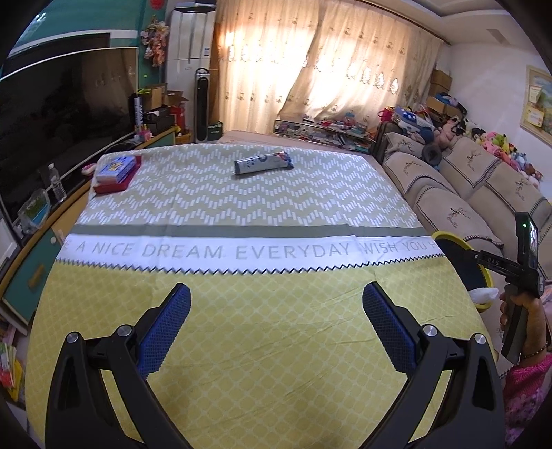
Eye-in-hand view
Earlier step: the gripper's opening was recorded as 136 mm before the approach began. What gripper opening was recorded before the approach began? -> The recorded gripper opening was 136 mm.
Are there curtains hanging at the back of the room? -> Yes, curtains are hanging at the back of the room.
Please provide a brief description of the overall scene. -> The photograph shows a living room with a large surface covered by a patterned cloth in the foreground. A television stands along the left side, while a patterned sofa with soft toys along its back occupies the right. Light-coloured curtains cover a bright window at the rear.
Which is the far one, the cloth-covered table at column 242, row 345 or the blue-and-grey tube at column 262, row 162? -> The blue-and-grey tube.
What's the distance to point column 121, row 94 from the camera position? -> 115.2 centimeters.
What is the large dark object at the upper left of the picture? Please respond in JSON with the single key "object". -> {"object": "television"}
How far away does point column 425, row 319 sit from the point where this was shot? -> 18.5 centimeters.
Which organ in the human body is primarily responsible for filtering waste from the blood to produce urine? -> The kidney is the organ primarily responsible for filtering waste from the blood to produce urine.
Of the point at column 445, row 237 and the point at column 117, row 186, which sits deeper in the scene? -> The point at column 445, row 237.
